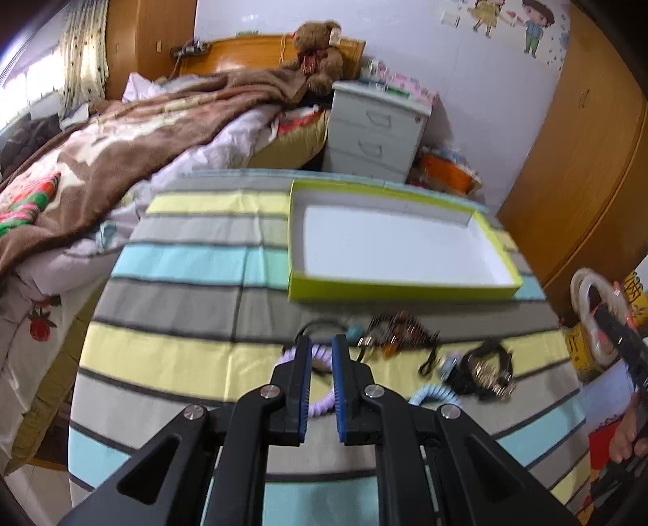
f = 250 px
Query: Say whether the spot at (189, 462) sits closer to the lens than the spot at (514, 304) does. Write 1 for yes and 0 for no.
Result: 1
Query: For this image, determine the depth of the spot at (439, 201). In inches, please.
Result: About 12.3 inches
Query: camera to the spot at (396, 208) distance pls
In inches, please.
Result: About 12.4 inches
Query: How far is the spot at (265, 329) from the spot at (189, 462), in inches?
Result: About 5.9 inches
Query: Estimate, in the real 3D scene, the distance from the spot at (439, 201) to the spot at (396, 208). In inches, please.
Result: About 2.7 inches
Query: What depth would a depth sensor at the camera report for the spot at (482, 126), in inches?
Result: About 37.2 inches
Query: closer one? the spot at (369, 270) / the spot at (265, 329)
Result: The spot at (265, 329)
